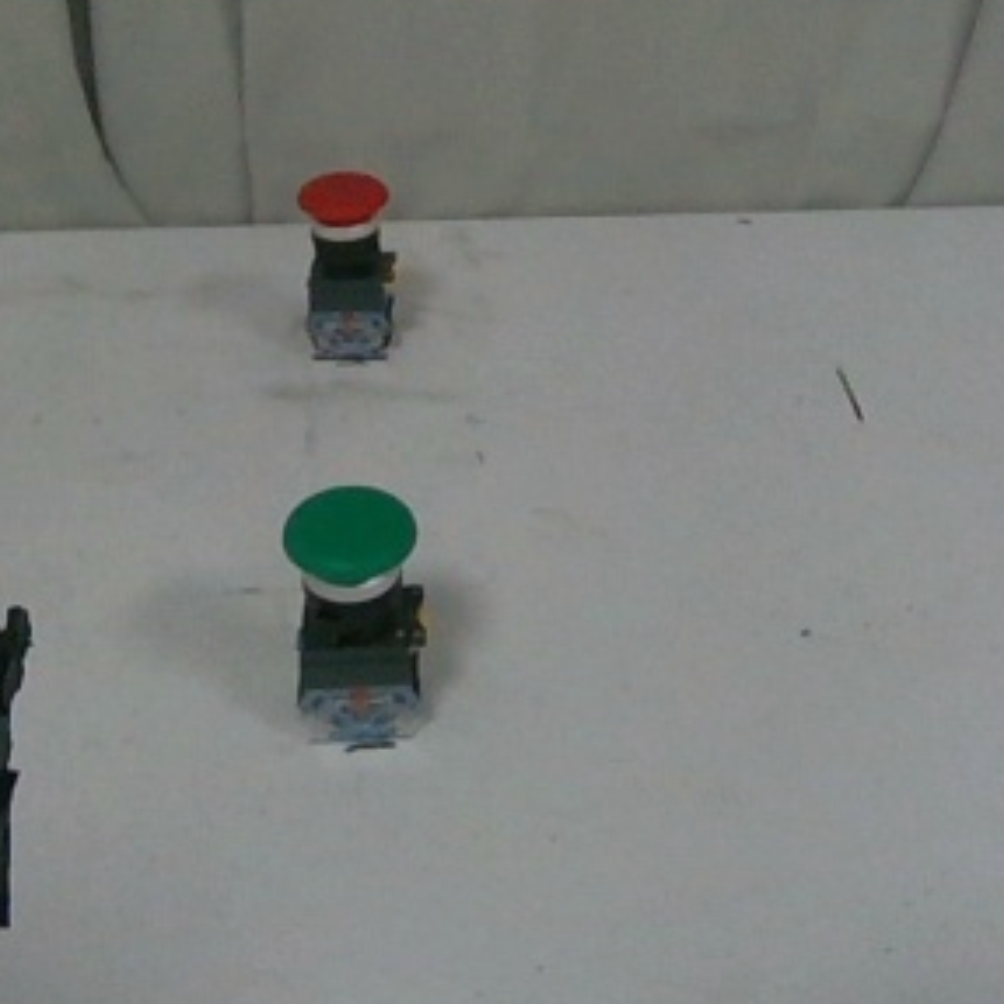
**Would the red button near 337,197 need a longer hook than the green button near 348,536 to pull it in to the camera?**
Yes.

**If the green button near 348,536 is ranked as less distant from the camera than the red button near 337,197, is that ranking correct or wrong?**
Correct.

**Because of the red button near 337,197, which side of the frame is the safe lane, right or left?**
Right.

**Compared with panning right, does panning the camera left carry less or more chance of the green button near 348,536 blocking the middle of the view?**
More.

